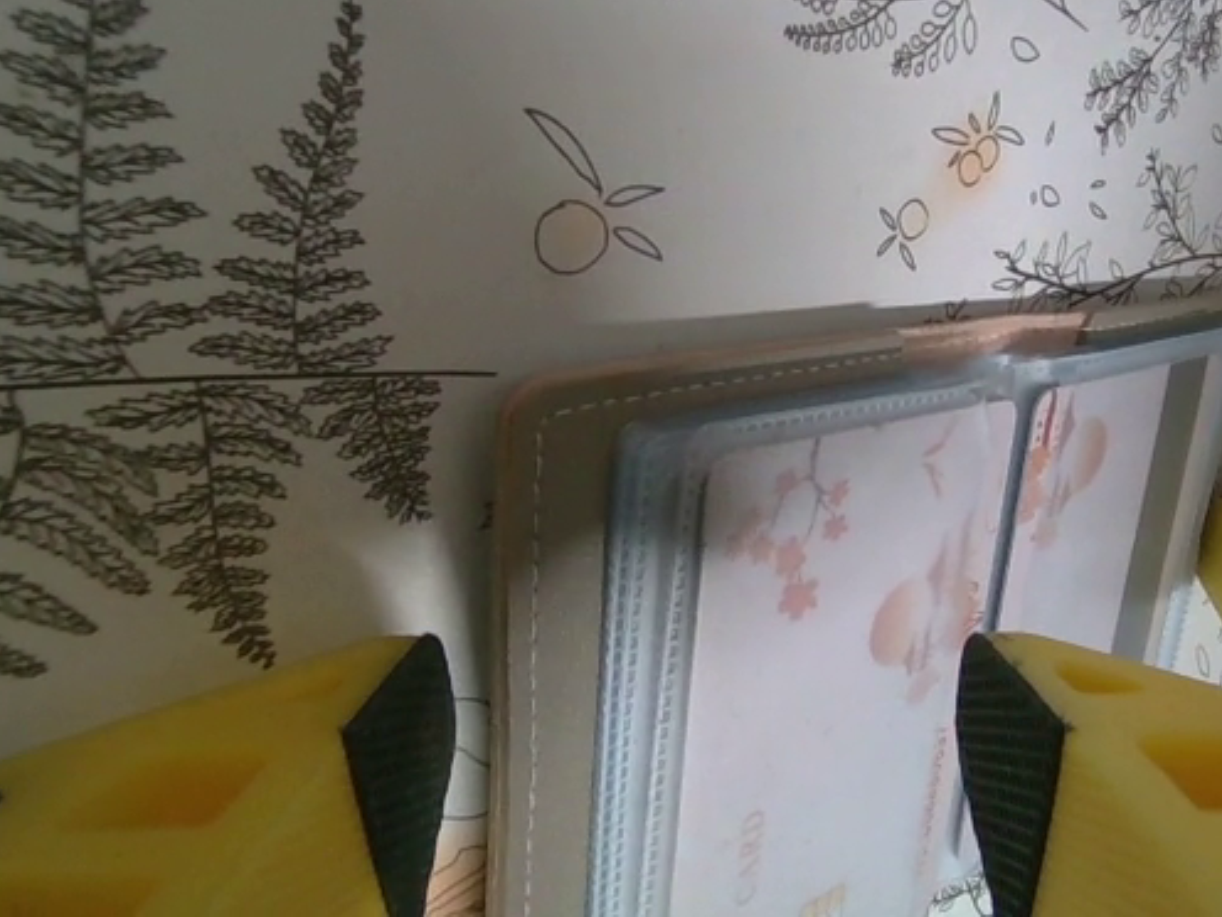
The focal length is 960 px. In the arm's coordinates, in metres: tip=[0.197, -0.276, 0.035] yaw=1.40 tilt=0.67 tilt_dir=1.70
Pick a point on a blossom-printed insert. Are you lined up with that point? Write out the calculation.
Blossom-printed insert: at (838, 597)
Spot straight below the gripper: (623, 615)
Error right in the picture ≈ 0.032 m
Error up in the picture ≈ -0.008 m
Picture right, in the arm's axes = (cos(yaw), sin(yaw)) = (cos(1.40), sin(1.40)) = (0.170, 0.985)
Picture up, in the arm's axes = (-sin(yaw), cos(yaw)) = (-0.985, 0.170)
Move = error right × picture right + error up × picture up = 0.032 × (0.170, 0.985) + (-0.008) × (-0.985, 0.170) = (0.013, 0.030) m
Target = tip + move = (0.197, -0.276) + (0.013, 0.030) = (0.210, -0.246) m
Distance to move = √(0.013² + 0.030²) = 0.033 m
Lined up (within 0.02 m)? 0.033 ≥ 0.02, so no
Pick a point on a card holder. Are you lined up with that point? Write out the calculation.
Card holder: at (567, 575)
Spot straight below the gripper: (623, 615)
Error right in the picture ≈ -0.005 m
Error up in the picture ≈ 0.006 m
Picture right, in the arm's axes = (cos(yaw), sin(yaw)) = (cos(1.40), sin(1.40)) = (0.170, 0.985)
Picture up, in the arm's axes = (-sin(yaw), cos(yaw)) = (-0.985, 0.170)
Move = error right × picture right + error up × picture up = -0.005 × (0.170, 0.985) + 0.006 × (-0.985, 0.170) = (-0.007, -0.004) m
Target = tip + move = (0.197, -0.276) + (-0.007, -0.004) = (0.190, -0.280) m
Distance to move = √((-0.007)² + (-0.004)²) = 0.008 m
Lined up (within 0.02 m)? 0.008 < 0.02, so yes
